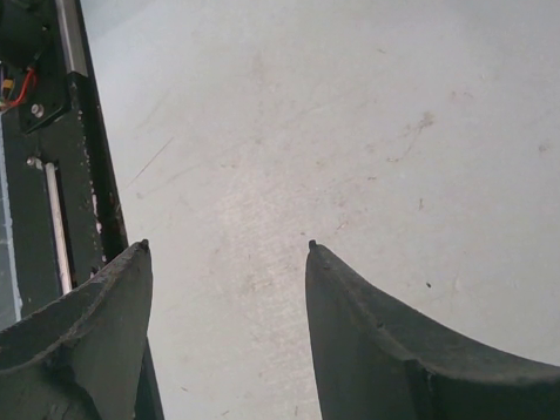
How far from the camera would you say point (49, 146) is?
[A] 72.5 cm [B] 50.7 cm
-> [B]
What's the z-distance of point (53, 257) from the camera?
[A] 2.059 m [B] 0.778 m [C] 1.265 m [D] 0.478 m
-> [D]
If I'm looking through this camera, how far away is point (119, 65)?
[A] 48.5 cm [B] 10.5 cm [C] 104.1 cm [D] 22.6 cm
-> [A]
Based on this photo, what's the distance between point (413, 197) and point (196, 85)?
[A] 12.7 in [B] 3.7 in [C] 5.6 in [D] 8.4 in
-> [D]
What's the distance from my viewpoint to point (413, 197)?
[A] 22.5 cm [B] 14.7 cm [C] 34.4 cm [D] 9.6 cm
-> [C]
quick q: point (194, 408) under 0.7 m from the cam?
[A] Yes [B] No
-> [A]
